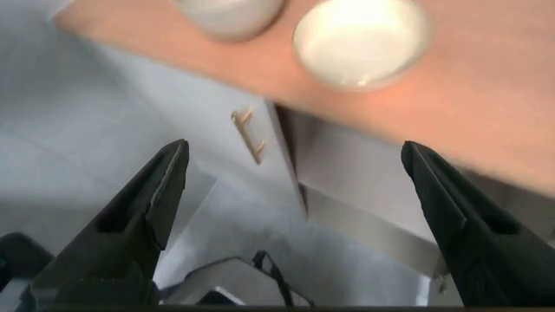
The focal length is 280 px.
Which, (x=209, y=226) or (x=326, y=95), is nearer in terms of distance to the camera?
(x=326, y=95)

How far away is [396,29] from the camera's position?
1.060 feet

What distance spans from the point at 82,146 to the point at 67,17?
0.259 meters

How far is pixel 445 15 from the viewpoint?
357 millimetres

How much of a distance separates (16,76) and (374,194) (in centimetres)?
70.7

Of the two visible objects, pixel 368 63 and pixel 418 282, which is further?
pixel 418 282

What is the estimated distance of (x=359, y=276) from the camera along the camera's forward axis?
88.7cm

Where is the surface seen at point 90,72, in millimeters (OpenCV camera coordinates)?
(-379, -170, 571)

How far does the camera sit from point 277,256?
3.250 ft

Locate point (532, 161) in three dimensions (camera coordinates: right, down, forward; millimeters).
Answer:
(218, 5, 242)

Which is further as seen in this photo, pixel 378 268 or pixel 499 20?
pixel 378 268

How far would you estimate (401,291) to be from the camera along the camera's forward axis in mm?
835

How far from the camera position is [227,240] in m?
1.067

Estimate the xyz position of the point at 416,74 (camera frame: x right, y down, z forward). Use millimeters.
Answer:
(154, -91, 314)

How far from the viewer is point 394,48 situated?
1.061ft

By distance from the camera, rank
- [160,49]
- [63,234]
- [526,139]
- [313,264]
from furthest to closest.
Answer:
[313,264], [63,234], [160,49], [526,139]

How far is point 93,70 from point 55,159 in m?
0.202

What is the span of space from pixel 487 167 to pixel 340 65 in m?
0.182

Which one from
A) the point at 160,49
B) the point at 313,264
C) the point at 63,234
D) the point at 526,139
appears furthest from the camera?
the point at 313,264

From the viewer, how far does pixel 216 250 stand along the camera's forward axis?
42.07 inches

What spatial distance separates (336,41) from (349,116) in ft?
0.350

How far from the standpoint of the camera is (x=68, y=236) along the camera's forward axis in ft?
2.222

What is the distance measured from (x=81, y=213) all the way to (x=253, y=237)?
55.1 centimetres
